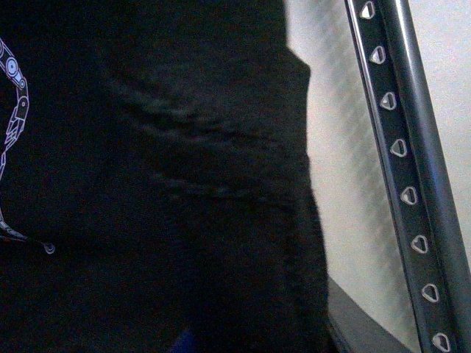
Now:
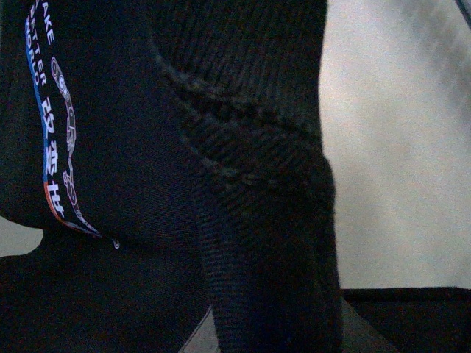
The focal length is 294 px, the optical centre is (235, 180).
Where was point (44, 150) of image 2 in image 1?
out of view
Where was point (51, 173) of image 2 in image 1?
out of view
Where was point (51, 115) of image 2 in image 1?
out of view
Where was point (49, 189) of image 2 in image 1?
out of view
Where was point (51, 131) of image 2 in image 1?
out of view
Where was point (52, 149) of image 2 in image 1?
out of view
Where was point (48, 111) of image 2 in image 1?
out of view
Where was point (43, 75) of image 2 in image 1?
out of view
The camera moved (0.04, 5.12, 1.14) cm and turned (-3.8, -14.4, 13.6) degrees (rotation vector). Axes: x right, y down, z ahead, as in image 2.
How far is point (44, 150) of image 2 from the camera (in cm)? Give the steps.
Match in image 1: out of view, so can't triangulate
Depth: about 28.5 cm
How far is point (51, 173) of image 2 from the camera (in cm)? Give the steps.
Match in image 1: out of view, so can't triangulate
Depth: about 27.6 cm
